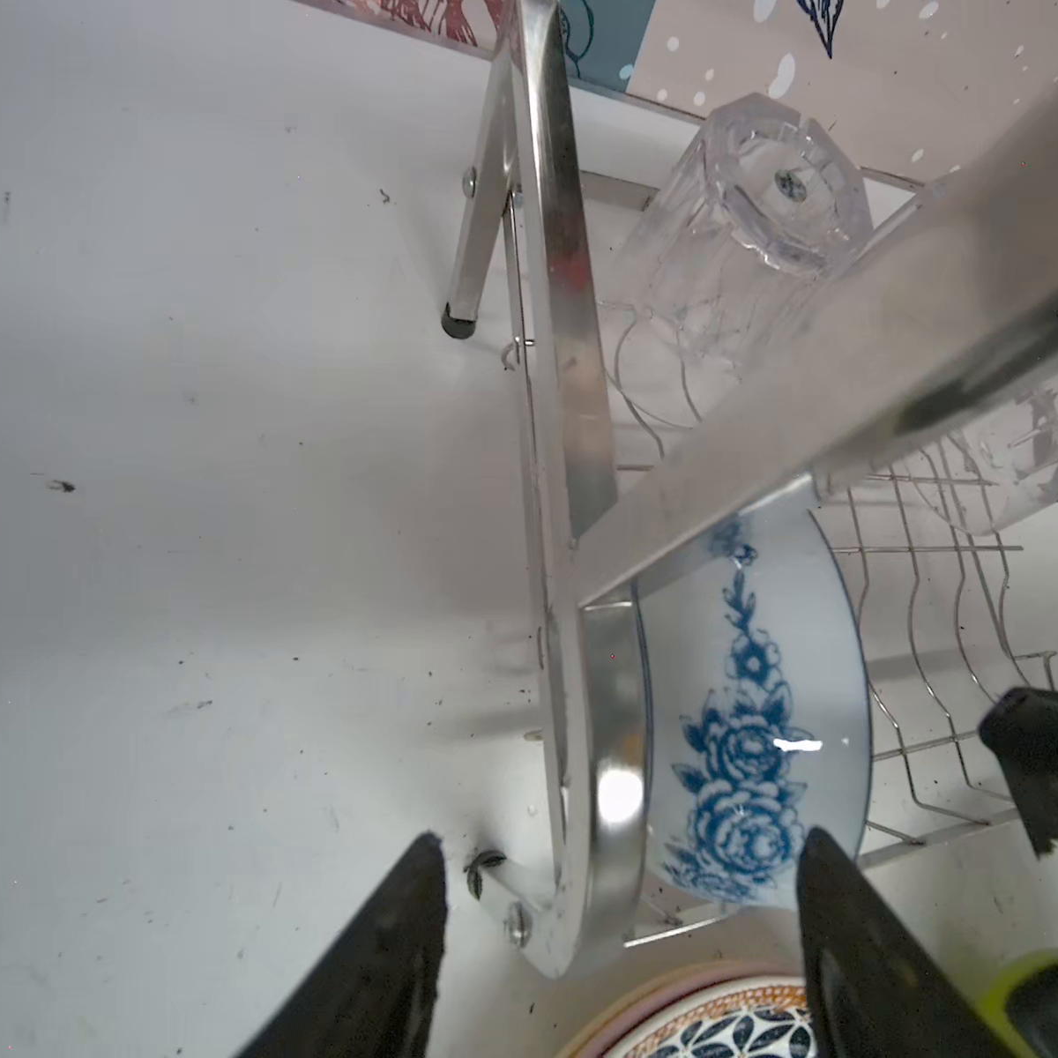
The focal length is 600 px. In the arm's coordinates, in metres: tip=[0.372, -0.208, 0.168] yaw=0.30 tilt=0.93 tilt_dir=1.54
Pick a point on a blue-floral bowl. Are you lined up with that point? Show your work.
Blue-floral bowl: pixel (755, 655)
Spot straight below the gripper: (590, 853)
Error right in the image ≈ 0.037 m
Error up in the image ≈ 0.034 m
Image right, in the arm's axes = (cos(yaw), sin(yaw)) = (cos(0.30), sin(0.30)) = (0.955, 0.296)
Image up, in the arm's axes = (-sin(yaw), cos(yaw)) = (-0.296, 0.955)
Move = error right · image right + error up · image up = 0.037 · (0.955, 0.296) + 0.034 · (-0.296, 0.955) = (0.025, 0.043) m
Target = tip + move = (0.372, -0.208) + (0.025, 0.043) = (0.397, -0.165) m
Distance to move = √(0.025² + 0.043²) = 0.050 m
Lined up (within 0.02 m)? 0.050 ≥ 0.02, so no
